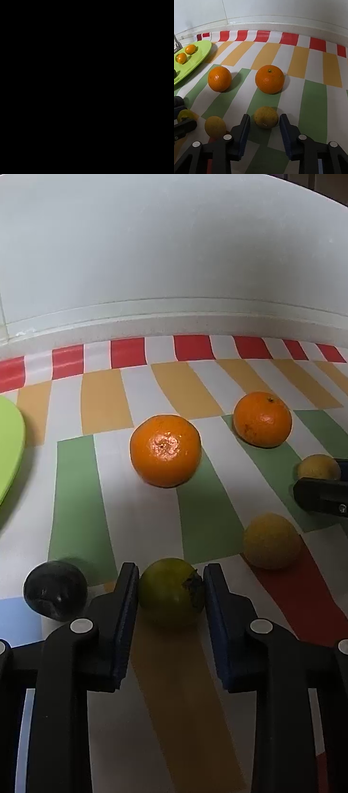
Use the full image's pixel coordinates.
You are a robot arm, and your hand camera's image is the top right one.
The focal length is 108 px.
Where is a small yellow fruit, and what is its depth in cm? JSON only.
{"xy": [266, 117], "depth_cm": 10.9}
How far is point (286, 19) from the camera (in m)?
0.235
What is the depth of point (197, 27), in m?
0.328
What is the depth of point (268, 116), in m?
0.109
